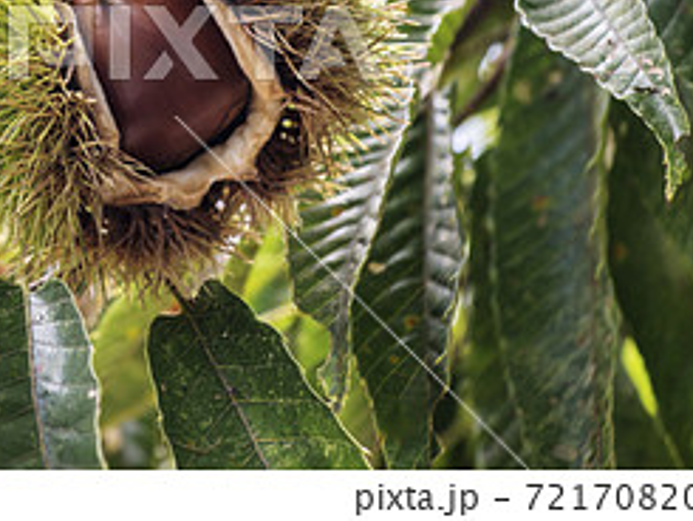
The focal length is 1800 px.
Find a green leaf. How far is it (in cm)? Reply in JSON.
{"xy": [552, 259], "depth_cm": 25.8}
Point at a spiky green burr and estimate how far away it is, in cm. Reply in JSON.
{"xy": [63, 97], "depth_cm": 23.4}
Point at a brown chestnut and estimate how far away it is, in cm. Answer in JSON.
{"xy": [156, 60], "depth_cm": 23.7}
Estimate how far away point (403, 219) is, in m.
0.261
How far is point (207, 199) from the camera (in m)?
0.245
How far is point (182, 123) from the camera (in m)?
0.237
